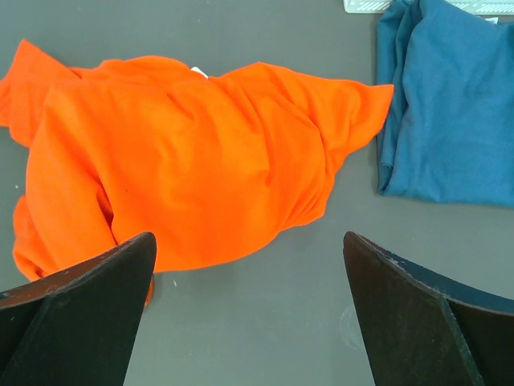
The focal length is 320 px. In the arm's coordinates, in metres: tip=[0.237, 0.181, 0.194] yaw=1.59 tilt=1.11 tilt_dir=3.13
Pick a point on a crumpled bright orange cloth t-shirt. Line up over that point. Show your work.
Crumpled bright orange cloth t-shirt: at (185, 160)
Where the gripper would land: (240, 254)
Gap right in the picture ≈ -0.051 m
Gap up in the picture ≈ 0.081 m
Picture right, in the arm's axes = (cos(yaw), sin(yaw)) = (cos(1.59), sin(1.59)) = (-0.019, 1.000)
Picture up, in the arm's axes = (-sin(yaw), cos(yaw)) = (-1.000, -0.019)
Move = gap right × picture right + gap up × picture up = -0.051 × (-0.019, 1.000) + 0.081 × (-1.000, -0.019) = (-0.080, -0.053) m
New position = tip + move = (0.237, 0.181) + (-0.080, -0.053) = (0.157, 0.128) m
Distance to move = √((-0.080)² + (-0.053)²) = 0.096 m
Lined up before the move (within 0.02 m)? 0.096 ≥ 0.02, so no
